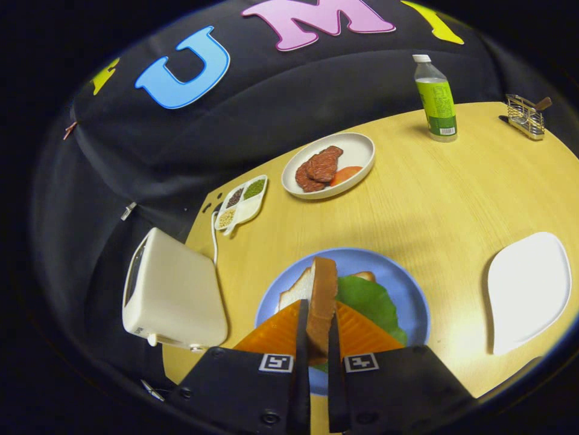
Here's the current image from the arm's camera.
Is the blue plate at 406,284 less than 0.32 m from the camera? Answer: Yes
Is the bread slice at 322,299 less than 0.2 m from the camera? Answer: Yes
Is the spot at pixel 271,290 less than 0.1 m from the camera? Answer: No
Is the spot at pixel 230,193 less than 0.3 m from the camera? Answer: No
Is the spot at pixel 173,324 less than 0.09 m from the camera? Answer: No
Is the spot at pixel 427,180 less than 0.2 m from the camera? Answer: No
